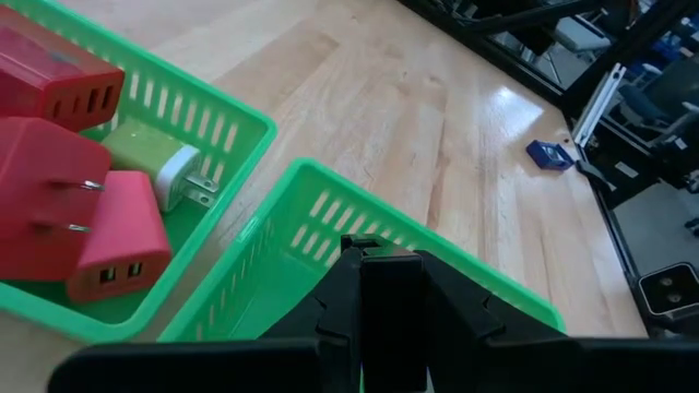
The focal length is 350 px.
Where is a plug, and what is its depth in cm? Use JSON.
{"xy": [127, 252], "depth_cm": 12.4}
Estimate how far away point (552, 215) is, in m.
0.366
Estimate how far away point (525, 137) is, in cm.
47.4
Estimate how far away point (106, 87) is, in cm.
15.4
